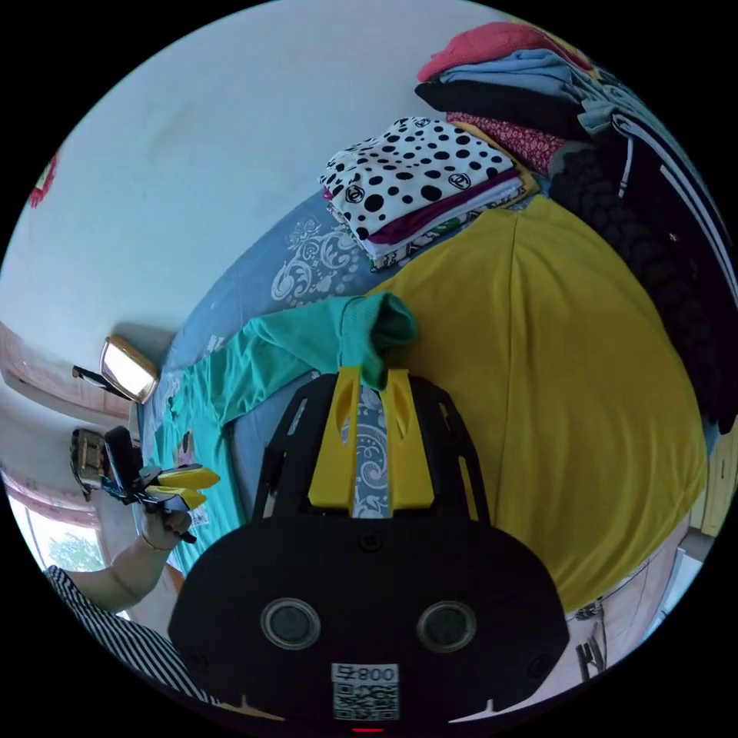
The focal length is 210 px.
The vector from the green long sleeve at (307, 350) to the point at (440, 219) has a length of 29.8 cm.
Seen from the camera, the point at (420, 234) lies at a depth of 29.7 cm.
The green long sleeve at (307, 350) sits 32.8 cm from the camera.
From the point at (270, 250) to the point at (451, 347) it is 63.4 cm.
